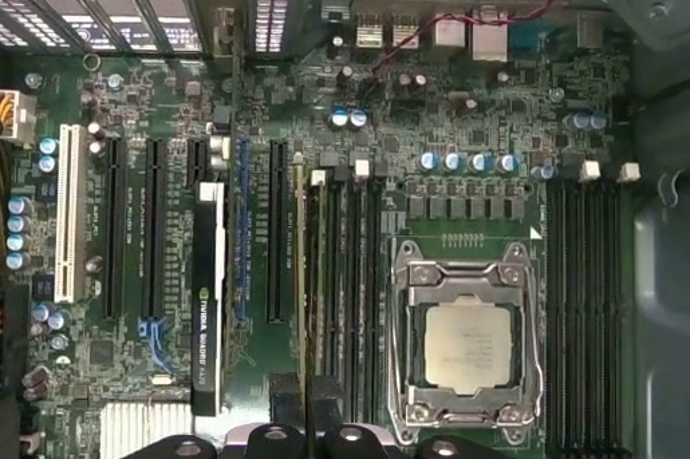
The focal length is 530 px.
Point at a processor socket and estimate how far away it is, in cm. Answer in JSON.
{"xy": [465, 349], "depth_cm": 26.2}
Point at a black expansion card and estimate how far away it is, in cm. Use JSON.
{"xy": [207, 295], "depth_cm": 19.8}
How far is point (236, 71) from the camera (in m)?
0.202
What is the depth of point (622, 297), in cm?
27.1
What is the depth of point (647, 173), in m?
0.269
